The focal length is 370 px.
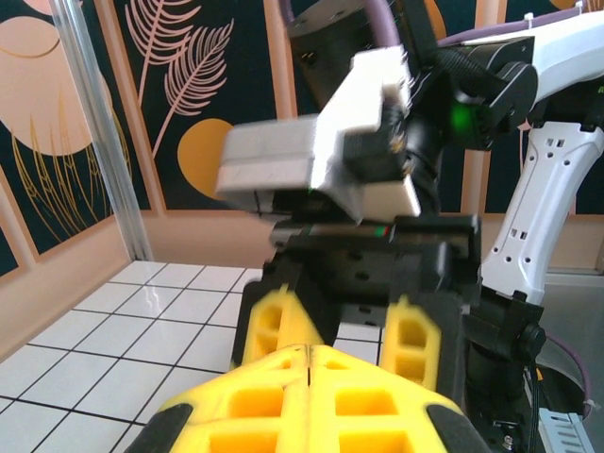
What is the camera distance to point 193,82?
2.460ft

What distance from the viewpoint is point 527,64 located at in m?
0.22

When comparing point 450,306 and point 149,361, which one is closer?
point 450,306

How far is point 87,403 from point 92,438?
0.213ft

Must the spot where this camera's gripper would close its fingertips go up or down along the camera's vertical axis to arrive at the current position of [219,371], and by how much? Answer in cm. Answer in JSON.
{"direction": "down", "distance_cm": 17.7}

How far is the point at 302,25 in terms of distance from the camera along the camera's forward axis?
7.21 inches

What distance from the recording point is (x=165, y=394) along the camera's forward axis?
1.691 ft

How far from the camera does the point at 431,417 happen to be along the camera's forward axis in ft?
0.20

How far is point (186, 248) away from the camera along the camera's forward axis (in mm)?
930

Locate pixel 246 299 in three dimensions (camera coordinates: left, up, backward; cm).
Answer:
(2.4, -3.1, -16.5)

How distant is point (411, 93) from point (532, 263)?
0.30 meters

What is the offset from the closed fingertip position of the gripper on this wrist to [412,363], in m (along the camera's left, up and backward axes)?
(-0.038, -0.013, -0.035)

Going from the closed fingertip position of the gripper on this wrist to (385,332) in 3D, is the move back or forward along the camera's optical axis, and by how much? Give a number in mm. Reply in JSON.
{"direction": "forward", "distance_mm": 43}

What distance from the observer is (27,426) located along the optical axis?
490 millimetres

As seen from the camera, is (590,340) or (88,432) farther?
(590,340)

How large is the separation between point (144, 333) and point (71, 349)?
12.0cm

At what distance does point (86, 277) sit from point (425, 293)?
2.841 feet

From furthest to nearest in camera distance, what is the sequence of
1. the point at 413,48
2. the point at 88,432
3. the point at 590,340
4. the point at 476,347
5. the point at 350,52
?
the point at 590,340 → the point at 88,432 → the point at 476,347 → the point at 413,48 → the point at 350,52

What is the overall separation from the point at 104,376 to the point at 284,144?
588mm

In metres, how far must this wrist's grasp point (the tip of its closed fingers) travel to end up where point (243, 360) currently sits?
0.07

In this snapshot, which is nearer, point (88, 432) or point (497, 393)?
point (497, 393)

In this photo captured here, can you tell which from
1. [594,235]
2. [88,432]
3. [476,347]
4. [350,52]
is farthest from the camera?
[594,235]

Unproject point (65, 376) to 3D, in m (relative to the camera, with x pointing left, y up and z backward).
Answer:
(0.359, -0.226, -0.566)

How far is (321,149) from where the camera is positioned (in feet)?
0.36

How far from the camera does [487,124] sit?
217 mm

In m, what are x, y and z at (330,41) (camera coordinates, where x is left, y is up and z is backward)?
(-0.014, 0.085, -0.170)

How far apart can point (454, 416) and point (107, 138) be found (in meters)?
0.93
